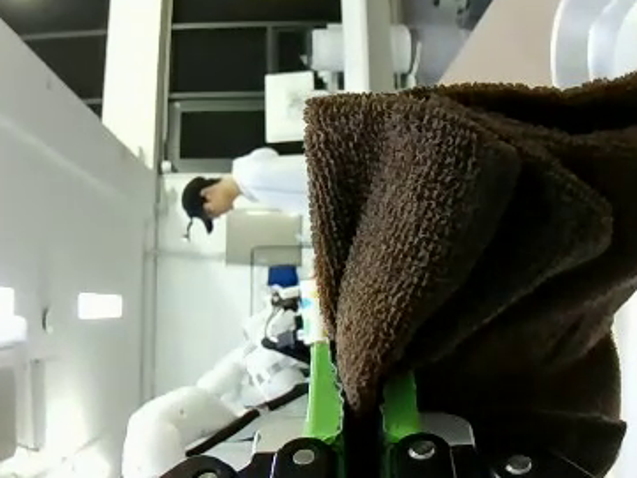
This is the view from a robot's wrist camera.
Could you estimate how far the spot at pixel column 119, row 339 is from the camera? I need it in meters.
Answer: Around 4.621 m.
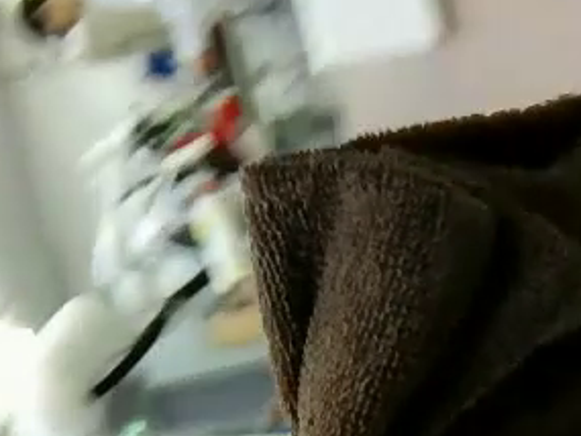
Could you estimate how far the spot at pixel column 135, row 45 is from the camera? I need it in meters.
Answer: Around 4.905 m.
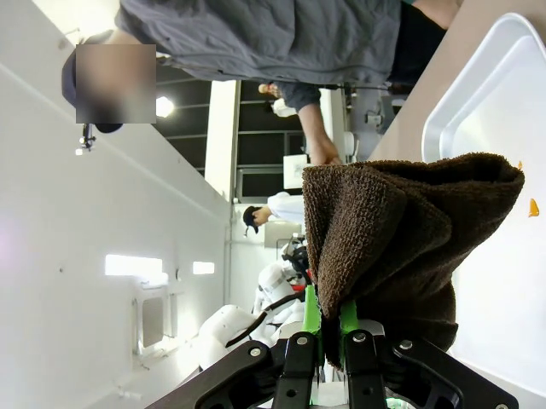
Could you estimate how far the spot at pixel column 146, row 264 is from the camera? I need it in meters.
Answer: Around 2.859 m.
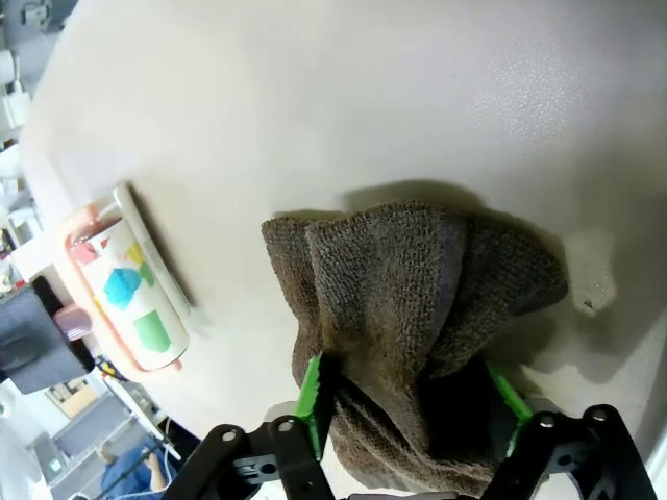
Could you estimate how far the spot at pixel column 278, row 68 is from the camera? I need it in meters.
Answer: Around 0.120 m.
